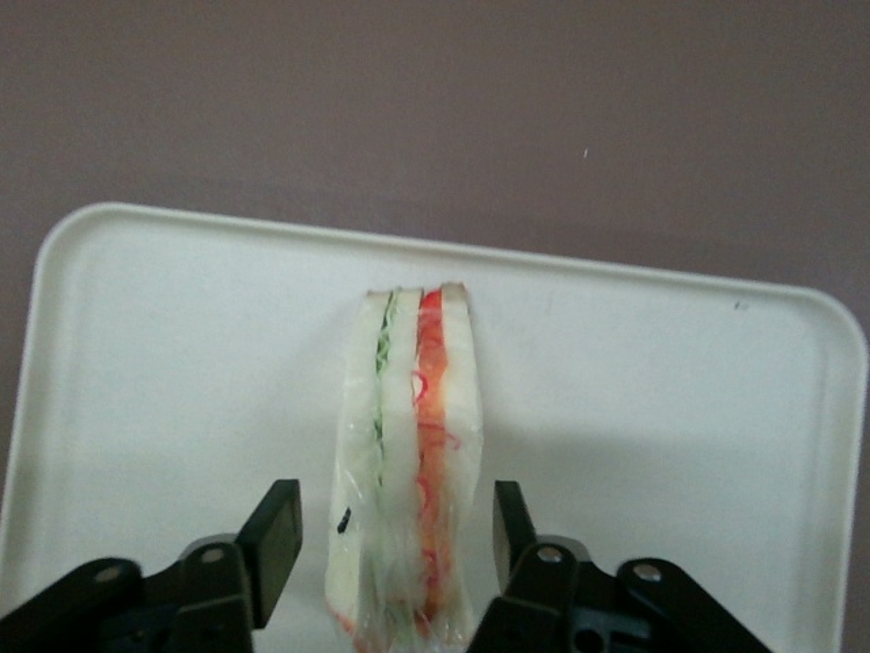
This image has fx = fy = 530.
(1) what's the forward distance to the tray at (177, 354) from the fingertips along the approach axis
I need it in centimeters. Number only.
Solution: 8.7
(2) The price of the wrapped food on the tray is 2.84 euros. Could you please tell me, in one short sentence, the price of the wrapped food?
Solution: The wrapped food costs 2.84 euros.
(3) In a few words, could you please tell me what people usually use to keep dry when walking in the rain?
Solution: An umbrella or a raincoat
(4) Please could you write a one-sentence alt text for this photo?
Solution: A wrapped sandwich lies on a white tray between the black jaws of a gripper.
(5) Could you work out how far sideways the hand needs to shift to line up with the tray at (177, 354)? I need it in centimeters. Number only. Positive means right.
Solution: -10.9
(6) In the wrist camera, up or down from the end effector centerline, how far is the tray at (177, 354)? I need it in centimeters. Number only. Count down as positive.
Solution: -2.9
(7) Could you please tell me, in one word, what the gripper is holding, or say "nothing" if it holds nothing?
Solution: Nothing
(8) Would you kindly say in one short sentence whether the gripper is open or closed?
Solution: The gripper is open.
